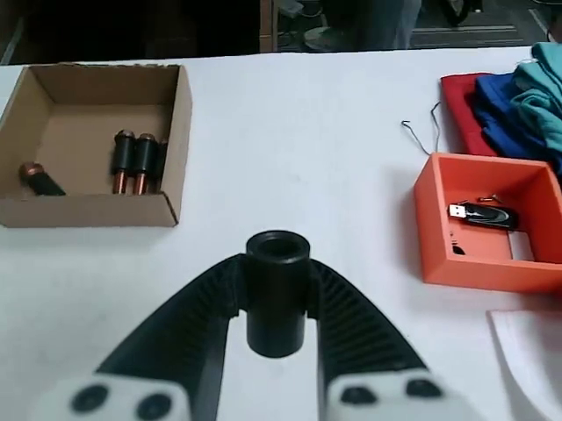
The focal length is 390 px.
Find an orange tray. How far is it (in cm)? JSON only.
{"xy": [491, 264], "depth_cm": 28.6}
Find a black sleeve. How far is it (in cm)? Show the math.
Position in the image: (276, 294)
Edge pixels: (276, 358), (279, 231)
Apparent size = √((279 − 276)² + (358 − 231)²) = 127 px
Physical size ≈ 4.3 cm
Distance from the camera = focal length × physical size ÷ apparent size = 390 × 4.3 ÷ 127 = 13.2 cm
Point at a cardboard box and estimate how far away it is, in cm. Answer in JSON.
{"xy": [88, 210], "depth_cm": 32.0}
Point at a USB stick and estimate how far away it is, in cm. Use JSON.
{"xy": [480, 214], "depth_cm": 34.9}
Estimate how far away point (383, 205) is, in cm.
36.4
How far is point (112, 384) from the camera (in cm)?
7.7
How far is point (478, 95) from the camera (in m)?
0.419
